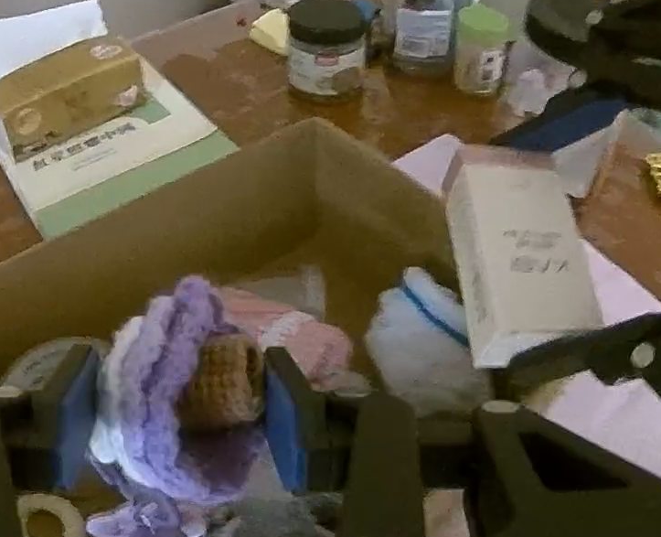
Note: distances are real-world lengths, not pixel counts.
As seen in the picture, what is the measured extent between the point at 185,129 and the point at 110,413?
1.459 ft

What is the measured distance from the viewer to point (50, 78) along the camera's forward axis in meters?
0.499

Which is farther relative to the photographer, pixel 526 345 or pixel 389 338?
pixel 389 338

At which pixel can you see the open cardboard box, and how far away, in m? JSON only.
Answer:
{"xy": [153, 217], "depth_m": 0.372}

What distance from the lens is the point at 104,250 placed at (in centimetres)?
36.2

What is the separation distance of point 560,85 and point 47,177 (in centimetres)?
40.0

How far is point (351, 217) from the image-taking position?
439 millimetres

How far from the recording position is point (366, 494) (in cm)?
8.1

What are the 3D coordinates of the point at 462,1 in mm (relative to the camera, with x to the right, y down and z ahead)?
(135, -250, 613)

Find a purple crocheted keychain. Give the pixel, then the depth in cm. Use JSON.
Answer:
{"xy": [166, 409], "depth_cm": 12.8}

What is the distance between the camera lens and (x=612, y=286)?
0.471 meters

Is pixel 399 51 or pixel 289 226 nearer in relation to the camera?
pixel 289 226

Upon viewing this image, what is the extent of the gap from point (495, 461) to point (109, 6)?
1430mm

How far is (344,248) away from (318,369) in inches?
5.89

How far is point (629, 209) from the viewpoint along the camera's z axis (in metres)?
0.534

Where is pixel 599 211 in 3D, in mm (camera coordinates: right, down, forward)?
(223, -41, 529)

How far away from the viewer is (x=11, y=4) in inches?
45.32

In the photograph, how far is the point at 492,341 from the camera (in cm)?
20.5
